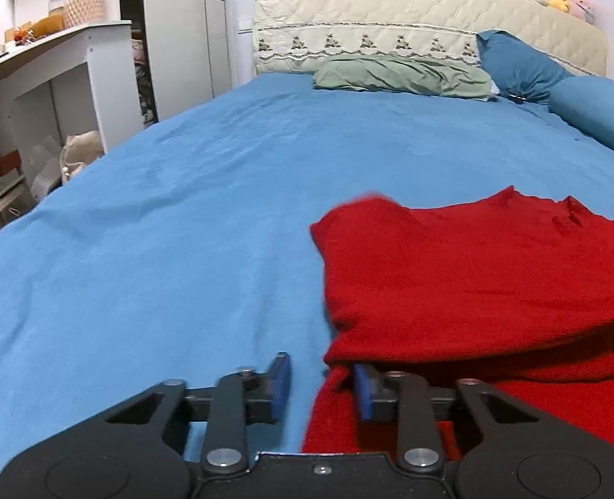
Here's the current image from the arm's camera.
(1) distance camera the surface at (263, 356)
(A) 0.34 meters
(B) 0.07 meters
(C) 0.16 meters
(D) 0.74 meters
Solution: (C) 0.16 meters
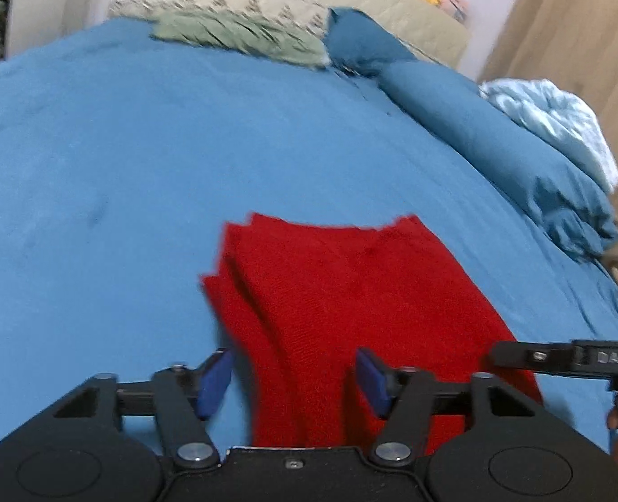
(2) distance camera the surface at (163, 110)
(A) 0.22 meters
(B) 0.42 meters
Solution: (B) 0.42 meters
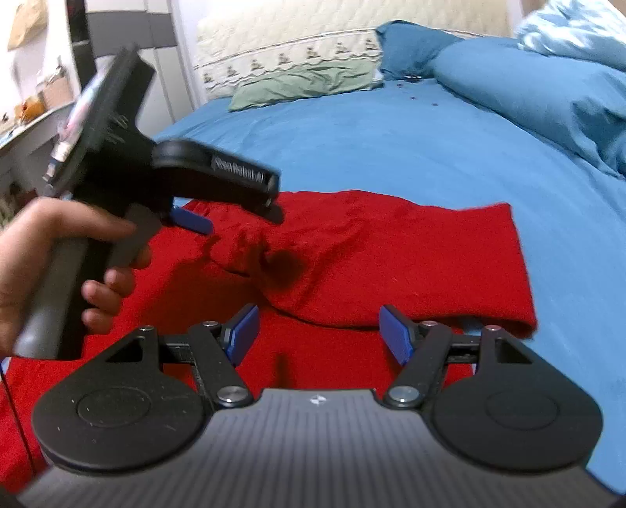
(3) distance camera the surface at (472, 280)
(A) 0.10 meters
(B) 0.17 meters
(C) 0.06 meters
Solution: (B) 0.17 meters
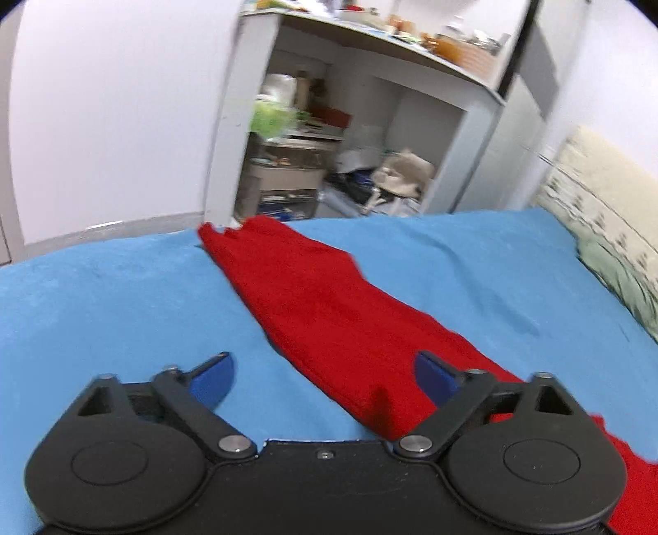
(4) distance camera the surface at (469, 194)
(A) 1.09 meters
(B) 0.70 meters
(C) 2.69 meters
(D) 1.72 meters
Solution: (A) 1.09 meters
